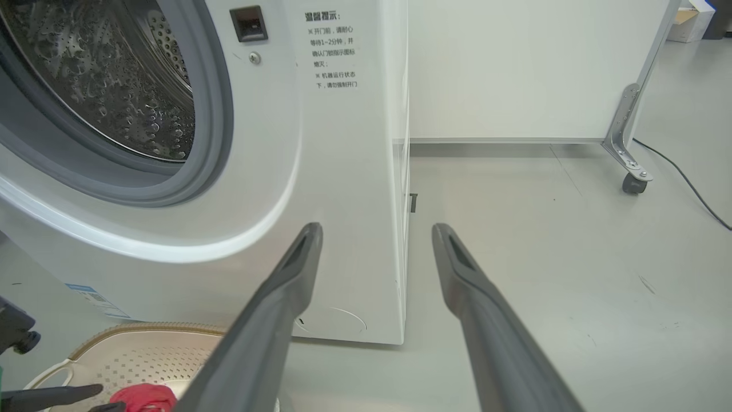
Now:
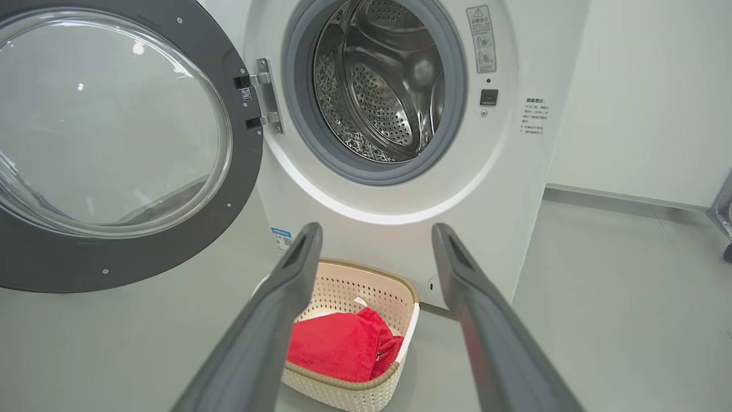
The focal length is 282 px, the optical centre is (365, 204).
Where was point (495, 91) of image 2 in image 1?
[256, 10]
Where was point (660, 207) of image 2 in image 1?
[555, 144]
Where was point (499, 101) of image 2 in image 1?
[270, 29]
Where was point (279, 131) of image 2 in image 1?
out of view
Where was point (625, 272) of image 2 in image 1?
[530, 228]
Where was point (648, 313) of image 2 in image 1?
[560, 275]
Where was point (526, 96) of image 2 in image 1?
[303, 9]
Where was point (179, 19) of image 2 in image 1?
out of view
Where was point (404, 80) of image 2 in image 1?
hidden
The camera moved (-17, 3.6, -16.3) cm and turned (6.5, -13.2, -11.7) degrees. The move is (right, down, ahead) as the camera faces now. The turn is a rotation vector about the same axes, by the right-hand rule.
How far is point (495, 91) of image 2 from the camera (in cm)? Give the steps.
In image 1: (256, 10)
Lens distortion: small
Without the rotation = (256, 10) rotated by (-6.5, 13.2, 11.7) degrees = (363, 51)
Parallax in x = 363 - 495 = -132 px
Pixels from centre = 363 - 365 = -2 px
Depth = (focal length * move right - pixels from centre * move ahead) / parallax = (282 * (-17) - (-2) * (-16.3)) / (-132) = (-4794 - 32.6) / (-132) = -4826.6 / (-132) = 36.6 cm
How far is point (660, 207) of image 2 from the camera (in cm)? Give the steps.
In image 1: (555, 144)
Lens distortion: too large to triangulate
Depth by eye ~ 87.8 cm
